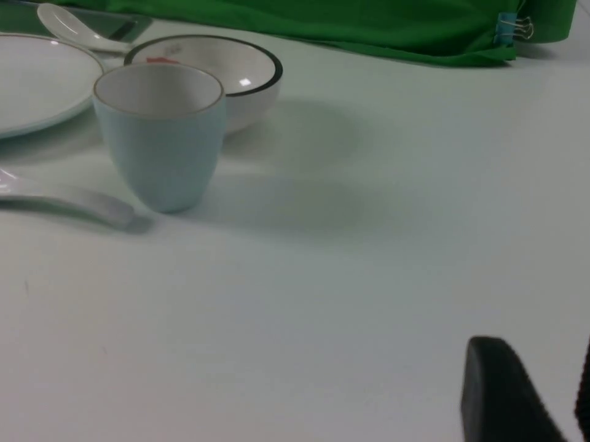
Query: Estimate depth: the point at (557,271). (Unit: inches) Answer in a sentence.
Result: The distance between the lens and the point at (557,271) is 13.6 inches.
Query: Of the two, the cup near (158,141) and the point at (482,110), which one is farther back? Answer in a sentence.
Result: Of the cup near (158,141) and the point at (482,110), the more remote from the camera is the point at (482,110).
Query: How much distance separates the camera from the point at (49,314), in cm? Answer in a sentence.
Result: In this image, the depth of the point at (49,314) is roughly 28.4 centimetres.
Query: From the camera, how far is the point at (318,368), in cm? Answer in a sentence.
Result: Seen from the camera, the point at (318,368) lies at a depth of 27.3 centimetres.
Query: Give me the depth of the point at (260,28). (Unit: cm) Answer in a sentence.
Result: The estimated depth of the point at (260,28) from the camera is 61.6 centimetres.
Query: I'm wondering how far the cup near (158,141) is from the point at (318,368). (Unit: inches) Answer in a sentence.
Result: The vector from the point at (318,368) to the cup near (158,141) has a length of 5.9 inches.
